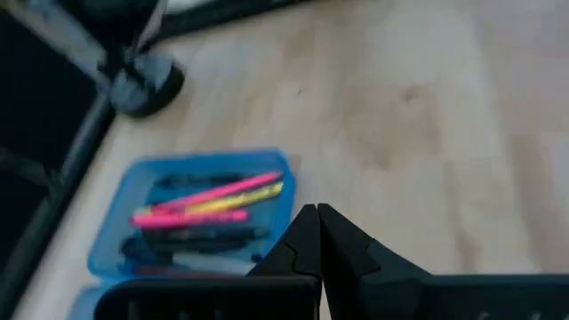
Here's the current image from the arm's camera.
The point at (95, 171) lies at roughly 47 centimetres from the camera.
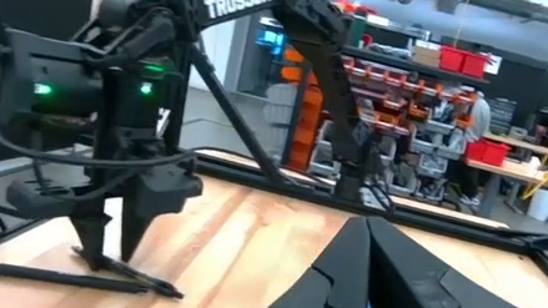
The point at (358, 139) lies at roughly 69 centimetres from the camera.
